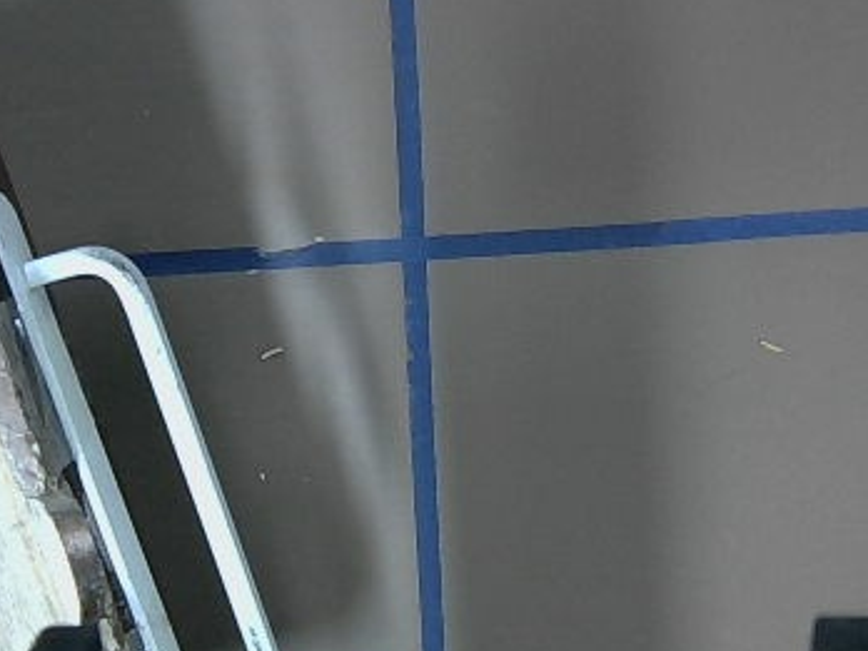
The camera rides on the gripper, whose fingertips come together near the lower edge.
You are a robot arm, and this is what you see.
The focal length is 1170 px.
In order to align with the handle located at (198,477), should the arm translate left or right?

left

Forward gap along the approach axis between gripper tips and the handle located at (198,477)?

approximately 17.3 cm

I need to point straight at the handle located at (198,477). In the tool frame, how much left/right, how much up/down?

left 6.5 cm, then down 3.2 cm

